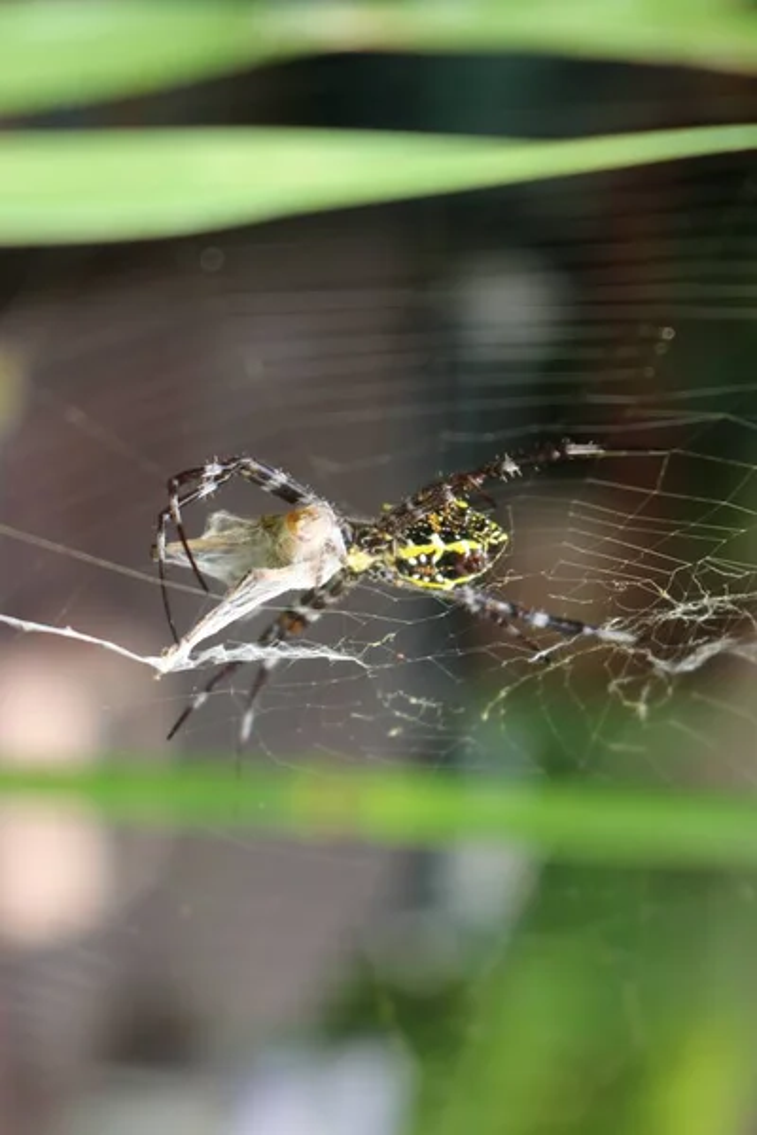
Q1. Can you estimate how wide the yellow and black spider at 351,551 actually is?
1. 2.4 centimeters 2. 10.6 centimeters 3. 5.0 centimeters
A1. 1

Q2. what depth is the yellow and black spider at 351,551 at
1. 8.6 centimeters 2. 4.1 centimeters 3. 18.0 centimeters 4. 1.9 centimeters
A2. 3

